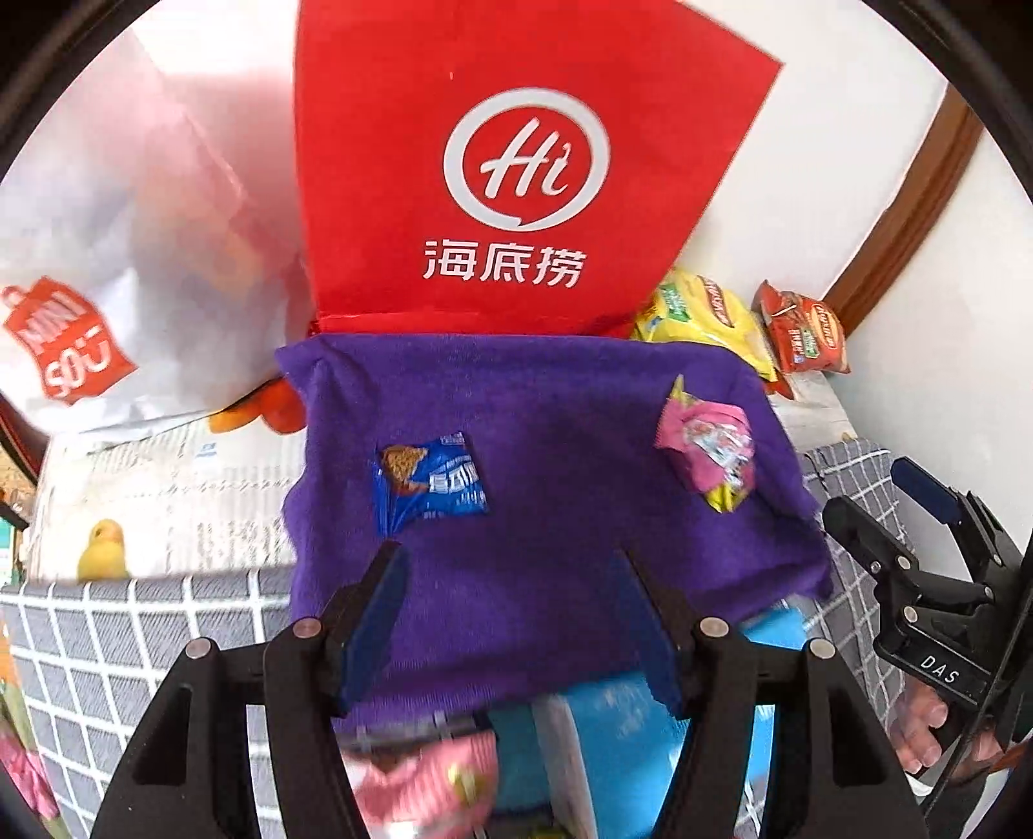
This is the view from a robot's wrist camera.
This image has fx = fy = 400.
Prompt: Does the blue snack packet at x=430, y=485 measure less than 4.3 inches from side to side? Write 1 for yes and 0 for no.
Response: 1

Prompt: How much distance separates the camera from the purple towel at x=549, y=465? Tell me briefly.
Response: It's about 9.9 inches away.

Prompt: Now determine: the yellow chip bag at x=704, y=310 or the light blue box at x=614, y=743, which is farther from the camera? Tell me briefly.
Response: The yellow chip bag, it's more distant.

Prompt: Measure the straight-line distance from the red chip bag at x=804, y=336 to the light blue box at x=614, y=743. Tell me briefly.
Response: Best guess: 19.6 inches.

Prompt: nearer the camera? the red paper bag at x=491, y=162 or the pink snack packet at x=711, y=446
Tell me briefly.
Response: The red paper bag is nearer.

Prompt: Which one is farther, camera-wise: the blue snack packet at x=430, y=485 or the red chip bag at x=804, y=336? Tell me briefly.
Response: Farther: the red chip bag

